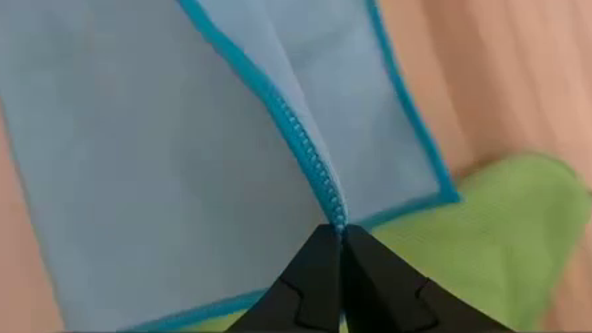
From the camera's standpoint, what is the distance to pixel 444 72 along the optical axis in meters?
0.23

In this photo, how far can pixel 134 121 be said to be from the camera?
19.4 centimetres

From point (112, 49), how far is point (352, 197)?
13.0cm

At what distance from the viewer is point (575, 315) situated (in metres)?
0.24

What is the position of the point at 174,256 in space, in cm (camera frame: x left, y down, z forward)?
(5.5, 4.1, 19.5)

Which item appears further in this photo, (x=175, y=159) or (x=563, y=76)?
(x=563, y=76)

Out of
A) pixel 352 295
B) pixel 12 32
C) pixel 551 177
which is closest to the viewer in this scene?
pixel 352 295

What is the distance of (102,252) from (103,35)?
9.6 cm

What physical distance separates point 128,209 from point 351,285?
5.31 inches

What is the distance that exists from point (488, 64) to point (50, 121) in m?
0.22

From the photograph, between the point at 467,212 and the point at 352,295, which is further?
the point at 467,212

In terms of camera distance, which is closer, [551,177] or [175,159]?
[175,159]

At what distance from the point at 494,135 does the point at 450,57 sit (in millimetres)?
48

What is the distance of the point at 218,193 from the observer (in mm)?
199

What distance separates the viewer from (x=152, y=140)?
0.20 m

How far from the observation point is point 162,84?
0.644 ft

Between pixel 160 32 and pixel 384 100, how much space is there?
112mm

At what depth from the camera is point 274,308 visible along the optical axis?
6.4cm

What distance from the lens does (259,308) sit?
6.4 cm

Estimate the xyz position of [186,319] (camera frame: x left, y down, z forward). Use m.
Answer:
(0.049, 0.068, 0.193)

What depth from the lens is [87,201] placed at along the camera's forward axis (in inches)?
7.43

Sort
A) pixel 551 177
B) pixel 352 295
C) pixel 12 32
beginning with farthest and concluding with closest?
pixel 551 177 > pixel 12 32 > pixel 352 295

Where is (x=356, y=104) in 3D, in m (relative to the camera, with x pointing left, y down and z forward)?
(-0.030, -0.031, 0.214)
